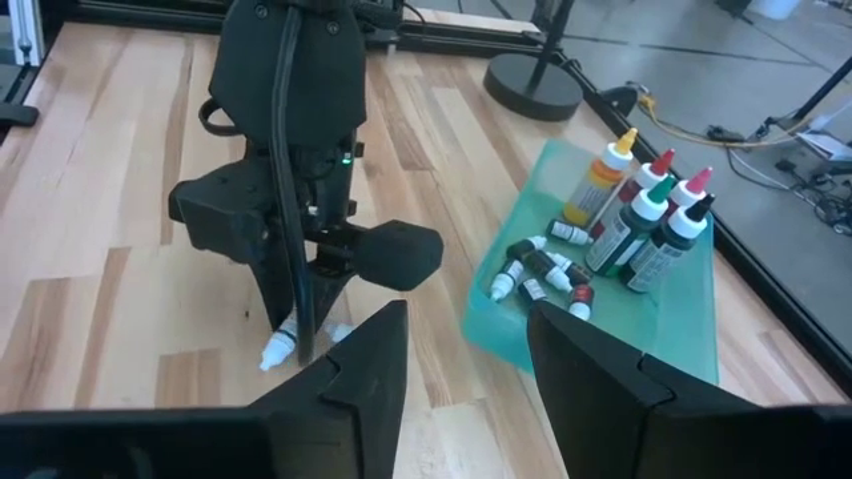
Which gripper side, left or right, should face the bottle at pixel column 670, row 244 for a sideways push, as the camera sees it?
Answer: right
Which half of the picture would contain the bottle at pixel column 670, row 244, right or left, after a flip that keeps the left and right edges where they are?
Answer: right
